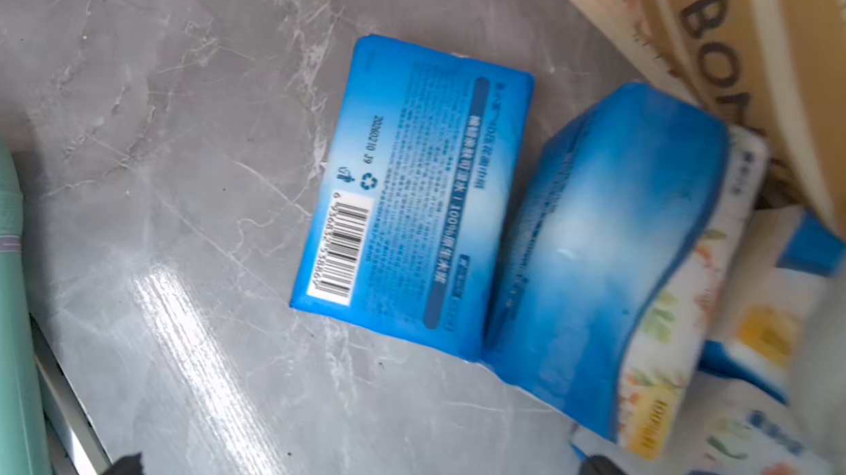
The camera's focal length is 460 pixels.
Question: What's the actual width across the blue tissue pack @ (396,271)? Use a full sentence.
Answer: Width-wise, the blue tissue pack @ (396,271) comes in at 0.084m.

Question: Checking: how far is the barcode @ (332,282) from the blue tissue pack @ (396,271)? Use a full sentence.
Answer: The blue tissue pack @ (396,271) lies at a distance from the barcode @ (332,282) of about 0.029m.

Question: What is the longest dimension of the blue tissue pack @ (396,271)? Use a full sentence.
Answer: Judging from the image, the blue tissue pack @ (396,271) is about 0.126m long.

